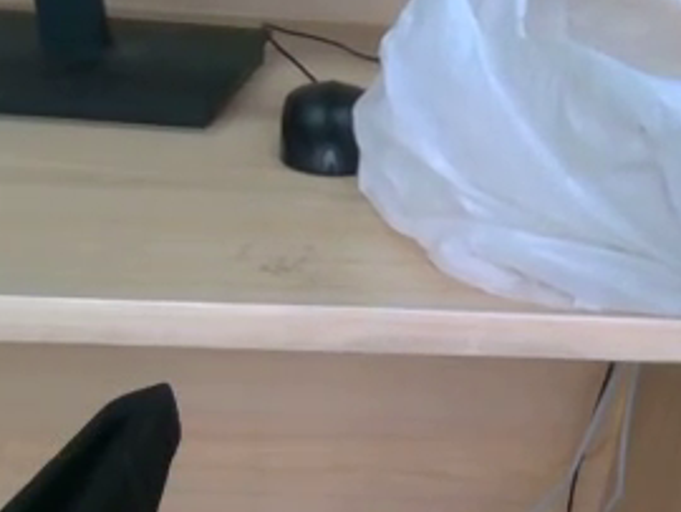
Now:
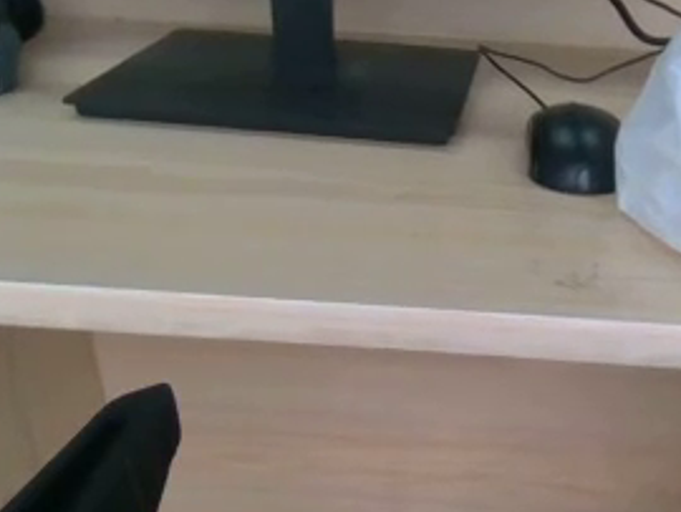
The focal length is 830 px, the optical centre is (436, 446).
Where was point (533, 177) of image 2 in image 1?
[284, 159]
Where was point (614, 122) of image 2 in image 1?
[355, 99]
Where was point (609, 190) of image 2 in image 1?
[352, 170]
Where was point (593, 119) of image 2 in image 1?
[348, 97]
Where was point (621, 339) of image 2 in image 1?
[315, 323]
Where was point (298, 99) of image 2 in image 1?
[55, 81]
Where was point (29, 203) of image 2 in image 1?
out of view
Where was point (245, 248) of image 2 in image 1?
out of view
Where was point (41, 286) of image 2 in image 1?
out of view
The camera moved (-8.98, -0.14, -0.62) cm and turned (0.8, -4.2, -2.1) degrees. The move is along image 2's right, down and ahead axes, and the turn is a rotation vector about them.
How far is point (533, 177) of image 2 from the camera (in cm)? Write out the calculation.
Same point in image 1: (284, 159)
Lens distortion: small
Without the rotation = (284, 159) rotated by (-0.8, 4.2, 2.1) degrees = (357, 171)
Parallax in x = 357 - 533 = -176 px
Pixels from centre = 357 - 436 = -79 px
Depth = (focal length × move right - pixels from centre × move ahead) / parallax = (830 × (-8.98) - (-79) × (-0.62)) / (-176) = (-7453.4 - 48.98) / (-176) = -7502.38 / (-176) = 42.6 cm
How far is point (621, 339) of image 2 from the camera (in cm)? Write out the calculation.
Same point in image 1: (315, 323)
Lens distortion: small
Without the rotation = (315, 323) rotated by (-0.8, 4.2, 2.1) degrees = (381, 333)
Parallax in x = 381 - 621 = -240 px
Pixels from centre = 381 - 436 = -55 px
Depth = (focal length × move right - pixels from centre × move ahead) / parallax = (830 × (-8.98) - (-55) × (-0.62)) / (-240) = (-7453.4 - 34.1) / (-240) = -7487.5 / (-240) = 31.2 cm
